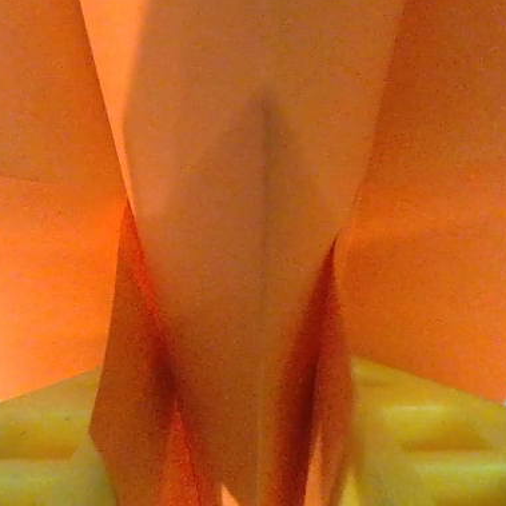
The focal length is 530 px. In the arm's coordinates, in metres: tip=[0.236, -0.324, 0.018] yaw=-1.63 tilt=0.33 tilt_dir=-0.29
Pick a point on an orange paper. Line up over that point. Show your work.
Orange paper: at (250, 132)
Where the gripper would land: (236, 383)
Gap right in the picture ≈ -0.001 m
Gap up in the picture ≈ 0.045 m
Picture right, in the arm's axes = (cos(yaw), sin(yaw)) = (cos(-1.63), sin(-1.63)) = (-0.059, -0.998)
Picture up, in the arm's axes = (-sin(yaw), cos(yaw)) = (0.998, -0.059)
Move = gap right × picture right + gap up × picture up = -0.001 × (-0.059, -0.998) + 0.045 × (0.998, -0.059) = (0.045, -0.002) m
Goal = tip + move = (0.236, -0.324) + (0.045, -0.002) = (0.281, -0.326) m
Length of the move = √(0.045² + (-0.002)²) = 0.045 m
Lined up before the move (within 0.02 m)? 0.045 ≥ 0.02, so no
